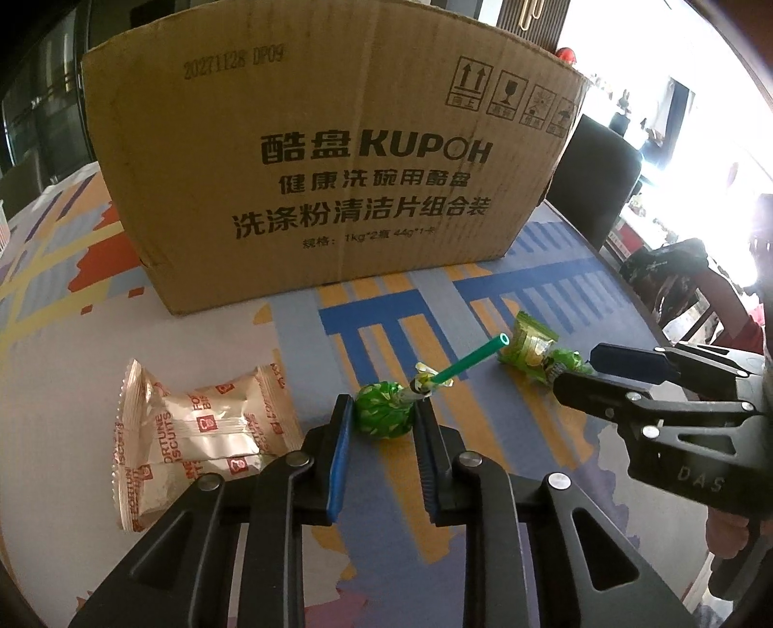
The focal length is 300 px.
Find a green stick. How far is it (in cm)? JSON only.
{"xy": [500, 341], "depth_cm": 9.7}
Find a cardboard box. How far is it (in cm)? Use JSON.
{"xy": [275, 145], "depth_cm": 8.7}
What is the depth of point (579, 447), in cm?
13.2
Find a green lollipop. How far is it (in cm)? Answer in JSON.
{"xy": [382, 404], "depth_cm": 11.2}
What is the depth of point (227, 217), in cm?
10.5
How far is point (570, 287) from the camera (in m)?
0.208
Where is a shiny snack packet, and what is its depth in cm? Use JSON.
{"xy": [229, 428], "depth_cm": 9.0}
